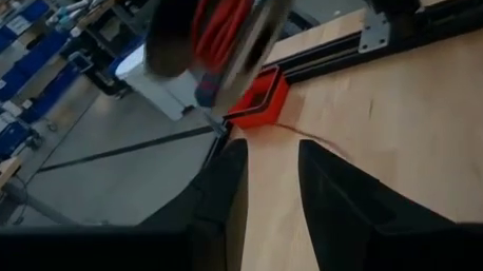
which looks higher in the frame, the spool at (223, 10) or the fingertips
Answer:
the spool at (223, 10)
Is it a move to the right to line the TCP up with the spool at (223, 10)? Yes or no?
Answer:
no
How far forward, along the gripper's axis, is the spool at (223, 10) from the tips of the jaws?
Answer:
0.039 m
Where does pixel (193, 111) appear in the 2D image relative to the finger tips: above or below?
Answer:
above
